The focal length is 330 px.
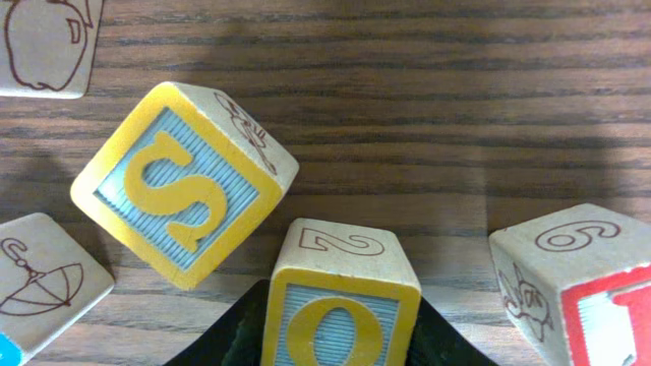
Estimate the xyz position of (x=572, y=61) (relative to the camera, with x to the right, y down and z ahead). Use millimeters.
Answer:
(62, -31, 83)

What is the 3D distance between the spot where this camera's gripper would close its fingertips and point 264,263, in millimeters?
20

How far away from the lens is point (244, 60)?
84 mm

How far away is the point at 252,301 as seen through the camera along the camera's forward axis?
0.259 feet

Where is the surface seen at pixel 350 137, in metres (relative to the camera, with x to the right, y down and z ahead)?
(0.006, -0.012, 0.088)

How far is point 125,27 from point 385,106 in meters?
0.07

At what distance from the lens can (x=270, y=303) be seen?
0.07 meters

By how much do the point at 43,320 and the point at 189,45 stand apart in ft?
0.24

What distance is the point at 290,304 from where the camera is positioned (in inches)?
2.69

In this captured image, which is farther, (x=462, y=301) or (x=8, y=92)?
(x=462, y=301)

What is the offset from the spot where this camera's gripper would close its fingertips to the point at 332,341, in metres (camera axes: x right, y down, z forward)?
(0.002, 0.000, -0.025)

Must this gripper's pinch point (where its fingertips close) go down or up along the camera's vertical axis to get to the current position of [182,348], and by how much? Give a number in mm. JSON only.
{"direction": "down", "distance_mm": 18}

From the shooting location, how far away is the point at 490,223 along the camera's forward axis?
93mm

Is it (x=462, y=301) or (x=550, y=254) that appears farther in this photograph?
(x=462, y=301)

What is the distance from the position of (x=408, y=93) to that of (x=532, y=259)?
0.163 feet

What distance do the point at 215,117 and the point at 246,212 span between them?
0.060 ft

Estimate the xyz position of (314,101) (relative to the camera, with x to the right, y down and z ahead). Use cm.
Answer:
(-0.3, -2.1, 8.6)

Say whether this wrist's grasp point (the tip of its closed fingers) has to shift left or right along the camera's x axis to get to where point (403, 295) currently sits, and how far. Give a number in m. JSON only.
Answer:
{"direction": "right", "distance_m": 0.016}

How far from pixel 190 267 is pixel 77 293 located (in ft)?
0.15

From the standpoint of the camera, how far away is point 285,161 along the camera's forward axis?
78 millimetres

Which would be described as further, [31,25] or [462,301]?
[462,301]

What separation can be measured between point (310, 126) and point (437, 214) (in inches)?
1.68

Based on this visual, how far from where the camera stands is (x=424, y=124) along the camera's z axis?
0.286 feet

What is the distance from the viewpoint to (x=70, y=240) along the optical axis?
9.3cm

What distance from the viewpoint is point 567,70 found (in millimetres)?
84
